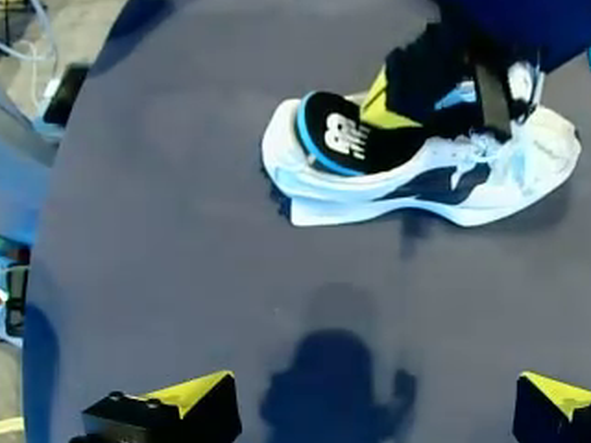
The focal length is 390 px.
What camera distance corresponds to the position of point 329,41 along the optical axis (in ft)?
1.320

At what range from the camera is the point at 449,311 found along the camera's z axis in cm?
32.0

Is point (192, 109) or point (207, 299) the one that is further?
point (192, 109)

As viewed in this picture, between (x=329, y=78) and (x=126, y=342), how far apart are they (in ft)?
1.110

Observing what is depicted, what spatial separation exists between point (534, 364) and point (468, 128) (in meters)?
0.230

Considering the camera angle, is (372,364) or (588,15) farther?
(372,364)

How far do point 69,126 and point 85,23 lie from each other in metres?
1.573

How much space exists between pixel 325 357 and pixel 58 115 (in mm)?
1046

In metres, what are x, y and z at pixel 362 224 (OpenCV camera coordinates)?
(0.061, 0.002, 0.349)

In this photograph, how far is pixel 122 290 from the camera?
36.4cm

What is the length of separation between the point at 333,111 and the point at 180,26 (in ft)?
0.989

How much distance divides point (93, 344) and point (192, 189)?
194 mm

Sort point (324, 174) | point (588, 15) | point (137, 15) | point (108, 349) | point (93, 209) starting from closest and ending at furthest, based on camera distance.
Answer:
point (588, 15), point (324, 174), point (108, 349), point (93, 209), point (137, 15)

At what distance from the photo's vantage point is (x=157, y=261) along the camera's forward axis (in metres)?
0.366

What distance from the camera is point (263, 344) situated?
1.098 feet

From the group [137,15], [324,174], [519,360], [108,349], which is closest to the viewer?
[324,174]

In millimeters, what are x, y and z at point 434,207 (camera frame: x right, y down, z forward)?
(123, -13, 329)

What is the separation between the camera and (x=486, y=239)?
0.330 metres

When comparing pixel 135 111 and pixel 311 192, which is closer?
pixel 311 192

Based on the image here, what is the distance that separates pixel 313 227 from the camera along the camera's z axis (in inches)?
13.92

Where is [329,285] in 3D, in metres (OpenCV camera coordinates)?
(0.030, 0.056, 0.340)

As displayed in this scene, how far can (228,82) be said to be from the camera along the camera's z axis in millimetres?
404

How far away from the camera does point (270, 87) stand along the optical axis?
0.395 meters
